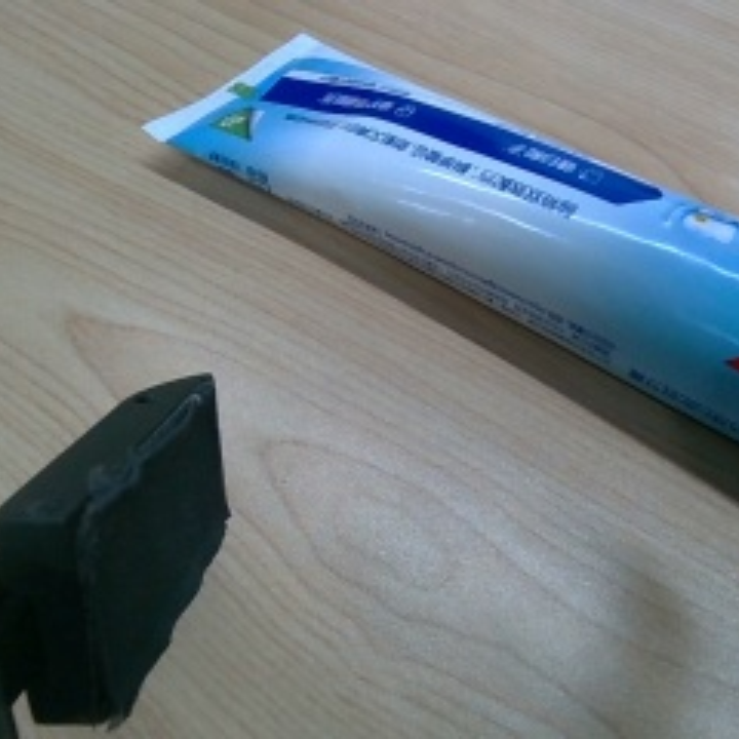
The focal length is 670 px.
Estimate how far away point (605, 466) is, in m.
0.135
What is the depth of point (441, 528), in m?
0.127
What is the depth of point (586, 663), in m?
0.115
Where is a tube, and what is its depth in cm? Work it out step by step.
Pixel: (580, 244)
Edges: (592, 361), (665, 188)
Span in the image = √((665 − 592)² + (361 − 188)²) = 188 px
Actual span ≈ 3.7 cm
Depth = focal length × actual span / span in the image = 670 × 3.7 / 188 = 13.2 cm
